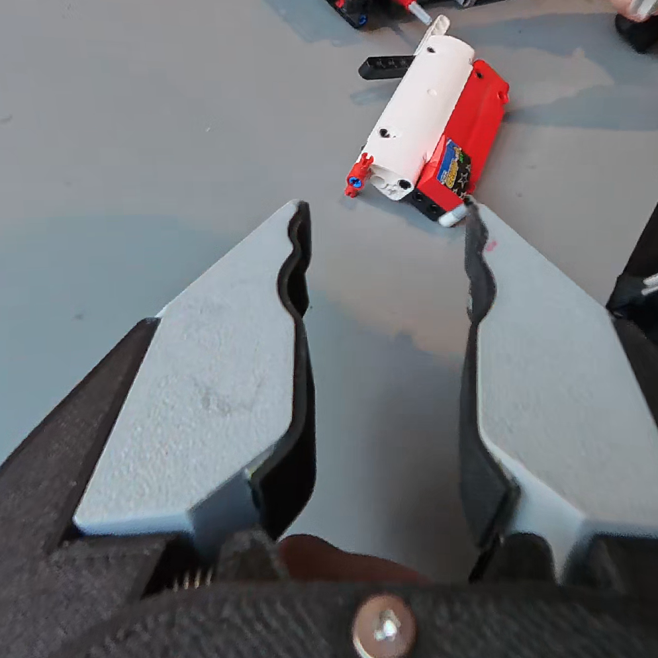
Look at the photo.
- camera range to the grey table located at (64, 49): 9.0 inches.
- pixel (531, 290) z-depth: 3.8 inches.
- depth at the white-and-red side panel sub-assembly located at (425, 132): 8.2 inches.
